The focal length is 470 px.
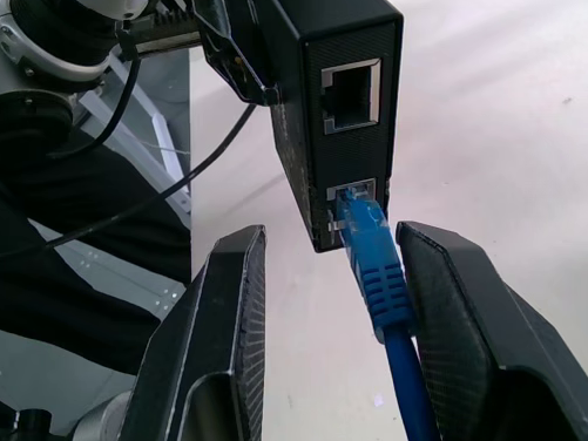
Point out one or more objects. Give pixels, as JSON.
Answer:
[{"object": "blue Ethernet cable", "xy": [374, 271]}]

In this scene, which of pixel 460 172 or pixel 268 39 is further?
pixel 460 172

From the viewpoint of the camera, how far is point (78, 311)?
0.87 metres

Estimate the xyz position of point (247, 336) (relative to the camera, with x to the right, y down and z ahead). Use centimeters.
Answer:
(-0.7, 1.7, 6.7)

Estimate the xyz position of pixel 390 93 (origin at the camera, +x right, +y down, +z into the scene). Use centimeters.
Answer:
(2.0, -2.6, 9.4)

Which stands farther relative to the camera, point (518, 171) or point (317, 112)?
point (518, 171)

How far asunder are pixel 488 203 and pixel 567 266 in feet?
0.16

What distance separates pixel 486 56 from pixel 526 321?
11.27 inches

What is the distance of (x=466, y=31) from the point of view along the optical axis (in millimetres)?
330

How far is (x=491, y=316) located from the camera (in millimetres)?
63

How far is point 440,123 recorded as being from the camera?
0.28 meters

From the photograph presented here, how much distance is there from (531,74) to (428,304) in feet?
0.82

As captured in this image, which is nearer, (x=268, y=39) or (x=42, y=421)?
(x=268, y=39)

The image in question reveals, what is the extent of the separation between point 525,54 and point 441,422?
28.2 cm

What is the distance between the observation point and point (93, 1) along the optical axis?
214mm

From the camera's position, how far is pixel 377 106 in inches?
3.77

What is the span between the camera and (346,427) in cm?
19.6

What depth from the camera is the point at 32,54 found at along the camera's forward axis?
0.775 ft
